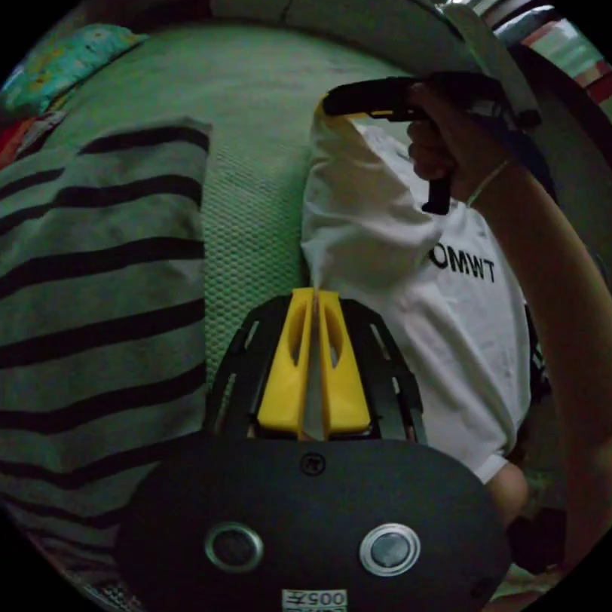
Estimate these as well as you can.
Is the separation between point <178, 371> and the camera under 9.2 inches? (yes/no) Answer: yes
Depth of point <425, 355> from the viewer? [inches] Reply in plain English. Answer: The depth of point <425, 355> is 12.1 inches.
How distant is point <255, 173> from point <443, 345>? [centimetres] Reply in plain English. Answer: Between point <443, 345> and point <255, 173>, the distance is 41.4 centimetres.
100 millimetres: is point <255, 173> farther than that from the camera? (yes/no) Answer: yes
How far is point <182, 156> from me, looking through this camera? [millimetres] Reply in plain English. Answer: Seen from the camera, point <182, 156> lies at a depth of 126 millimetres.
